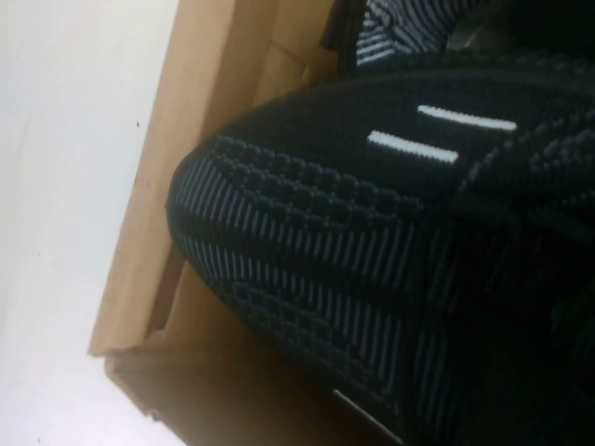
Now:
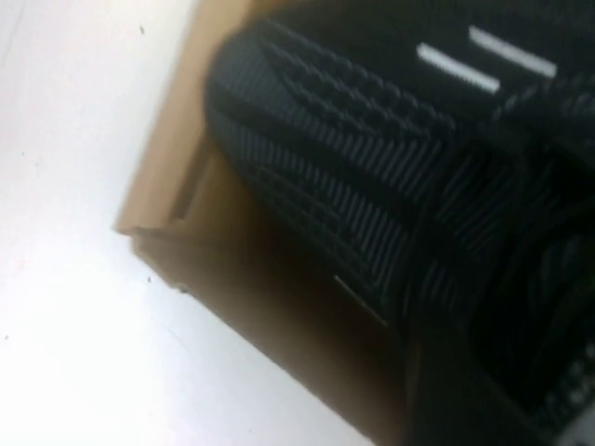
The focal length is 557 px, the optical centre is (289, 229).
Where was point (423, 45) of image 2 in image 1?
[374, 133]
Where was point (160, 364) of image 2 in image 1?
out of view
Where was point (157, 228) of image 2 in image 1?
[133, 345]
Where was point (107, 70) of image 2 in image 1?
[106, 162]
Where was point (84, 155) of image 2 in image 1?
[91, 249]
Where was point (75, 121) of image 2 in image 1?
[81, 215]
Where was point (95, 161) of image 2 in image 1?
[102, 253]
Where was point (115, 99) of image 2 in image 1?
[116, 190]
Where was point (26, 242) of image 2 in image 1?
[45, 341]
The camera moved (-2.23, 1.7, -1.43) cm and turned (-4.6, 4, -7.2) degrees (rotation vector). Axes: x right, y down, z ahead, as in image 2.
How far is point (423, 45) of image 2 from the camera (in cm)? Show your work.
Same point in image 1: (374, 133)
Lens distortion: small
With the camera's turn undone = (374, 133) rotated by (4.6, -4, 7.2) degrees = (350, 97)
Shift in x = 350 - 423 = -73 px
Pixels from centre = 350 - 289 = 61 px
Depth = (focal length · move right - pixels from centre · move ahead) / shift = (557 · (-2.23) - 61 · (-1.43)) / (-73) = (-1242.11 - (-87.23)) / (-73) = -1154.88 / (-73) = 15.8 cm
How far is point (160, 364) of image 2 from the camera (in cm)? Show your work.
Same point in image 1: out of view, so can't triangulate
Estimated depth ≈ 36.1 cm
